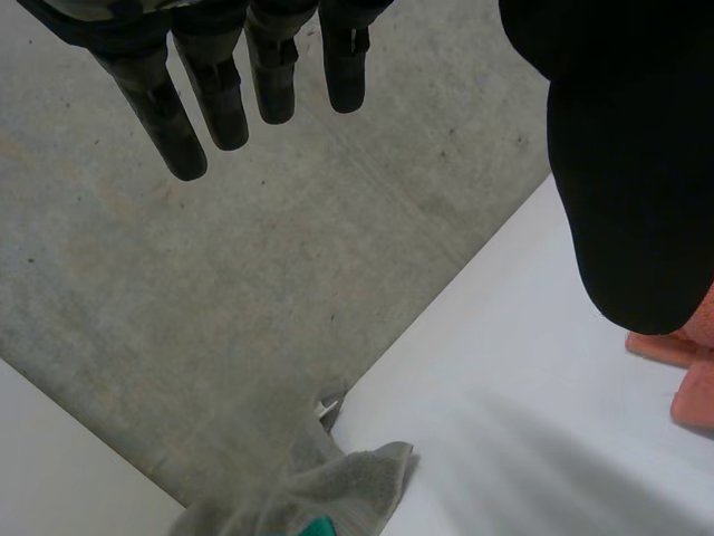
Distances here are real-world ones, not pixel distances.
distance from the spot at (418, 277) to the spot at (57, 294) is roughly 53.4 centimetres
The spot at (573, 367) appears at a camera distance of 32.5 centimetres.
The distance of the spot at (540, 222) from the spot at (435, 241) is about 16.7 centimetres.
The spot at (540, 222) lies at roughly 59.7 centimetres from the camera.
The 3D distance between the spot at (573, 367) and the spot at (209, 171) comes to 54.3 centimetres.
